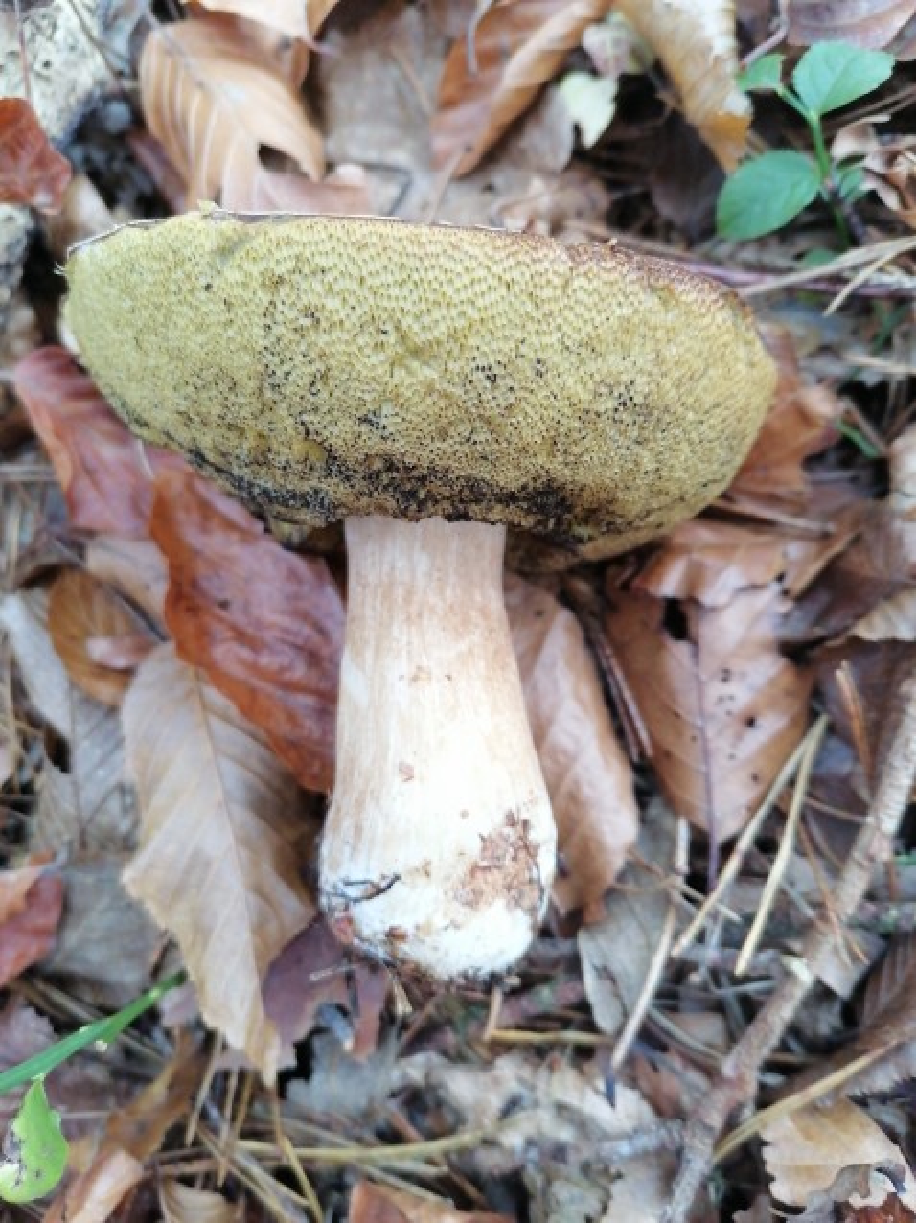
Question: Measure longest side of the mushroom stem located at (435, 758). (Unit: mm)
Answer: 77 mm

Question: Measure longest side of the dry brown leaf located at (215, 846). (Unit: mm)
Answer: 80 mm

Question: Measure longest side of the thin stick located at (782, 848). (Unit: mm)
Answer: 50 mm

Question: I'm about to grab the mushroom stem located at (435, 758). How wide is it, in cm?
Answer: 3.3 cm

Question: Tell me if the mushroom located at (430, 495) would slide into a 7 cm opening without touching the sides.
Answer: Nope

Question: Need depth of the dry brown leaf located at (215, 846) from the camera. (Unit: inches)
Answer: 9.2 in

